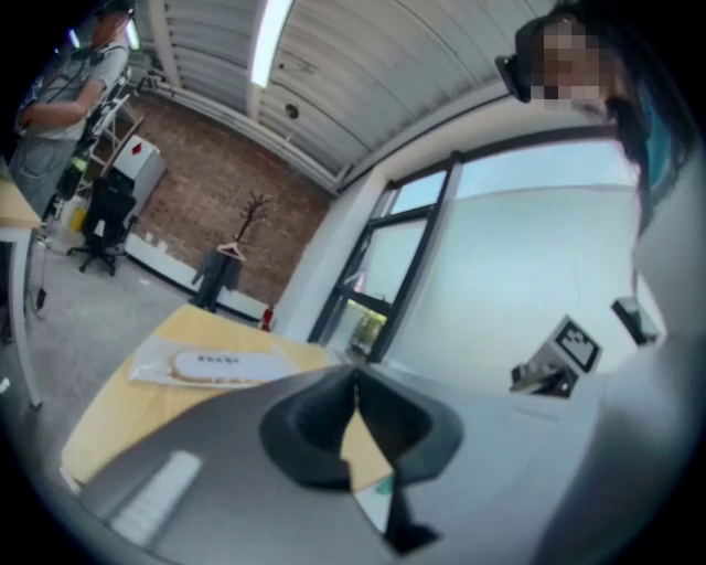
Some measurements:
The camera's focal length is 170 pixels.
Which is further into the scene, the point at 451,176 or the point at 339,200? In this photo, of the point at 451,176 and the point at 339,200, the more distant one is the point at 339,200.
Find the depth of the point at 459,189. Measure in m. The distance from the camera to the point at 459,189 is 1.12 m.
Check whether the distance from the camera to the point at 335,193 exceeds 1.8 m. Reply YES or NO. YES.
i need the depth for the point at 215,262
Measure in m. Seen from the camera, the point at 215,262 lies at a depth of 1.82 m.
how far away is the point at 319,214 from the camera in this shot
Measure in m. The distance from the camera to the point at 319,214 is 2.74 m.
